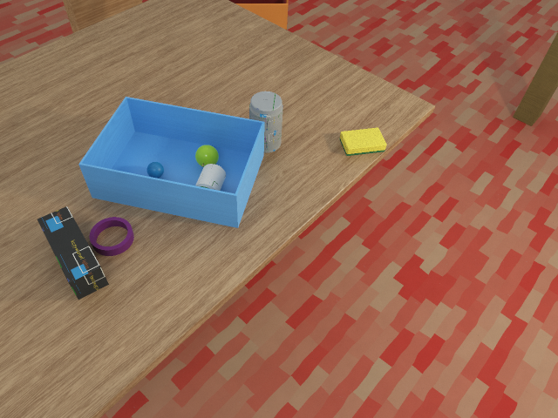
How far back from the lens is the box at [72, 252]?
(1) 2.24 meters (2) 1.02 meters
2
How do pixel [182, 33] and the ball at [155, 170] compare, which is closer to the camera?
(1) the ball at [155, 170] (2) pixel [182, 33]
1
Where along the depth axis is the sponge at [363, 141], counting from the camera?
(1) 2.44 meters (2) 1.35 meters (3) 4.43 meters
2
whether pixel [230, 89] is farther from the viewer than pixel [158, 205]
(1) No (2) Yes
2
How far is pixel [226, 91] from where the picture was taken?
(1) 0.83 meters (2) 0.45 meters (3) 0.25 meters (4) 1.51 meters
4
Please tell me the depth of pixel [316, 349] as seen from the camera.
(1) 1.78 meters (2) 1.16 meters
1
